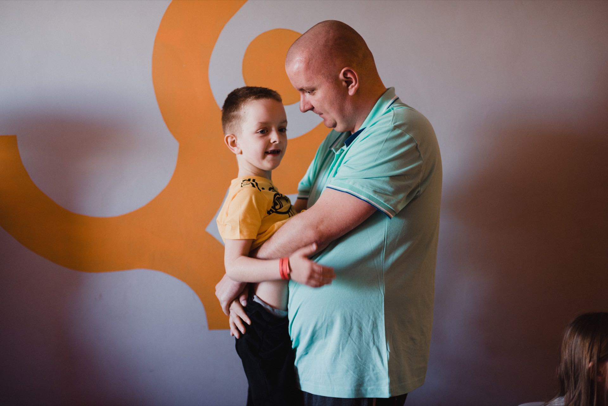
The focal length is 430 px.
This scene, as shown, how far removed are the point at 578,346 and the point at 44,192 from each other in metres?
2.48

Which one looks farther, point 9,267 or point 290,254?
point 9,267

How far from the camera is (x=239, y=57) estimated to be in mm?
2186

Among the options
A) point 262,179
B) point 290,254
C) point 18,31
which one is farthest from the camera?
point 18,31

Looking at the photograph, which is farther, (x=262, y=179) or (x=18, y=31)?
(x=18, y=31)

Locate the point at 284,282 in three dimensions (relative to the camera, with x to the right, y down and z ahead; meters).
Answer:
(-0.07, 0.28, 1.51)

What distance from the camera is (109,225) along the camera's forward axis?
2213 mm

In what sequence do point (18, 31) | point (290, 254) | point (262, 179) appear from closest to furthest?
point (290, 254) < point (262, 179) < point (18, 31)

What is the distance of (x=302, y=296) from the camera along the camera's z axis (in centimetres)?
142

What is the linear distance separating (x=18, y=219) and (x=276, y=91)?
4.81 feet

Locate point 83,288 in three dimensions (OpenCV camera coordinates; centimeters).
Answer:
(-114, 44, 222)

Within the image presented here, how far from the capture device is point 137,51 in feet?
7.14

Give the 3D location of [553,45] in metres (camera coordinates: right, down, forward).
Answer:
(1.26, -0.80, 2.18)

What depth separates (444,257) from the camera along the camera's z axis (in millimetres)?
2262

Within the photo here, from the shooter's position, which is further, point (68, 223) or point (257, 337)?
point (68, 223)

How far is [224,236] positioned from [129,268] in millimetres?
1022

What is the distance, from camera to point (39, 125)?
7.11 ft

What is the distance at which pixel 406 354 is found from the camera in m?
1.40

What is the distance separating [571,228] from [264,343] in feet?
5.73

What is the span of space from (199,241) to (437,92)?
4.77ft

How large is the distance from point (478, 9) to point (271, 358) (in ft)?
6.40

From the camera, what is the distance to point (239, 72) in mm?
2193

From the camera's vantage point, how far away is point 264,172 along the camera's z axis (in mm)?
1658
